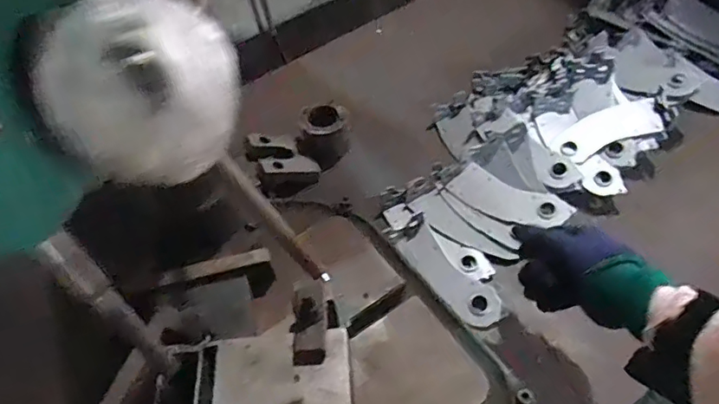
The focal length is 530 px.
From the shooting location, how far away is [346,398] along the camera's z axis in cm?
48.1

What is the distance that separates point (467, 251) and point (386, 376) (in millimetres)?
230

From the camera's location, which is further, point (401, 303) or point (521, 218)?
point (521, 218)

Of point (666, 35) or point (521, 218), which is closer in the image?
point (521, 218)

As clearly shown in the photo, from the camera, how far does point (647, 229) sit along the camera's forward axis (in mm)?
826

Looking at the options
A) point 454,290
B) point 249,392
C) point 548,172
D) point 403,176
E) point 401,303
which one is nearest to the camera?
point 249,392

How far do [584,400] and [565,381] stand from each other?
0.03 m

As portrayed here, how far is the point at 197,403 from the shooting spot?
48.8cm

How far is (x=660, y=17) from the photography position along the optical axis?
0.91m

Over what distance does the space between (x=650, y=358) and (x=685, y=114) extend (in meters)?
0.50

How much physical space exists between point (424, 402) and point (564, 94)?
1.735 feet

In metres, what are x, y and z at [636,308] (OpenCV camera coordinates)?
(0.247, 0.095, 0.471)

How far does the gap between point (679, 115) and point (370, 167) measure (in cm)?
46.7

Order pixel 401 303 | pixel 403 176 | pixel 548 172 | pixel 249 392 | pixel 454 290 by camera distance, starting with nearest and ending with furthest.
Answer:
pixel 249 392 < pixel 401 303 < pixel 454 290 < pixel 548 172 < pixel 403 176

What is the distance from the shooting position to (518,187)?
0.77m

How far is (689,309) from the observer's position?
1.469 ft

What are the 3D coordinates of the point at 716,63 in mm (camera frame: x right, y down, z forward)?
(586, -227, 867)

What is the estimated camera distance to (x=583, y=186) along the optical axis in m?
0.75

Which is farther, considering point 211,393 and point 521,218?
point 521,218

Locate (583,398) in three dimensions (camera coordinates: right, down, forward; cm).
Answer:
(26.1, 22.9, 61.6)

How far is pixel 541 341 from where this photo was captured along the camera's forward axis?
643 mm

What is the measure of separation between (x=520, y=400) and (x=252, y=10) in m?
1.15

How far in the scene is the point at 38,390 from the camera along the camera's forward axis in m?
0.66
